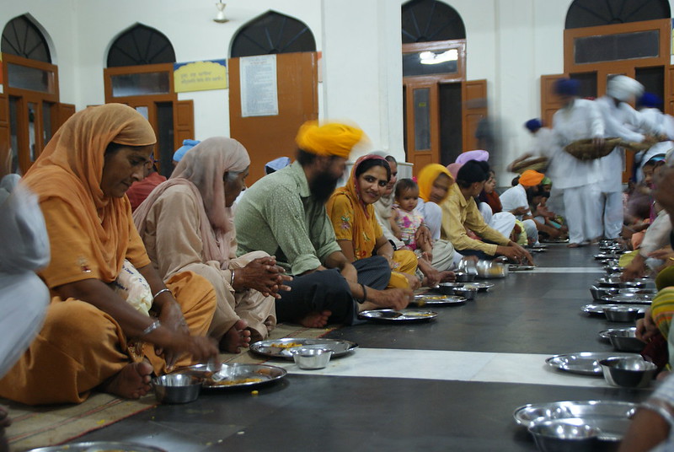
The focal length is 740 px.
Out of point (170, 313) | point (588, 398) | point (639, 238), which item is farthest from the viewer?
point (639, 238)

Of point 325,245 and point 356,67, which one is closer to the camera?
point 325,245

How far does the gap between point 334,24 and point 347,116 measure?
77 cm

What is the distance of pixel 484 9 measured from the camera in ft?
32.6

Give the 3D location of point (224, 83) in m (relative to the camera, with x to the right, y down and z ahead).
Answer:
(-1.58, -2.00, 10.43)

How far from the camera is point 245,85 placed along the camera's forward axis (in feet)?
33.7

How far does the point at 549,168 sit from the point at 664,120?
1481 mm

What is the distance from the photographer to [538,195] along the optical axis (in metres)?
9.80

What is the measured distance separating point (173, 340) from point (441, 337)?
134cm

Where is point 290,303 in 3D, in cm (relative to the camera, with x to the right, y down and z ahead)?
(-21, 35, 336)

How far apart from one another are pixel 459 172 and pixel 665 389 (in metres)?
4.59

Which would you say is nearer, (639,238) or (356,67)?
(639,238)

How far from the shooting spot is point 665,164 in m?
1.84

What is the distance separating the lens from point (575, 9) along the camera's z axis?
980 centimetres

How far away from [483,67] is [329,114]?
4.33 metres

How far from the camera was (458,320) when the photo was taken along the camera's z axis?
137 inches

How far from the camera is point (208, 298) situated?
258cm

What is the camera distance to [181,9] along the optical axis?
10.5 metres

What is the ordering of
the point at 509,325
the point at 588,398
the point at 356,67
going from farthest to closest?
the point at 356,67, the point at 509,325, the point at 588,398

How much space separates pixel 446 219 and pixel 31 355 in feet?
12.8

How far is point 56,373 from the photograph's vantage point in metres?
2.04

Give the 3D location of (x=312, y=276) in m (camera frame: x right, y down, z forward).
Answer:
(-0.11, 0.22, 3.28)

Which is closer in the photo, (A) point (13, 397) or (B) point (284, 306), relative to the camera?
(A) point (13, 397)
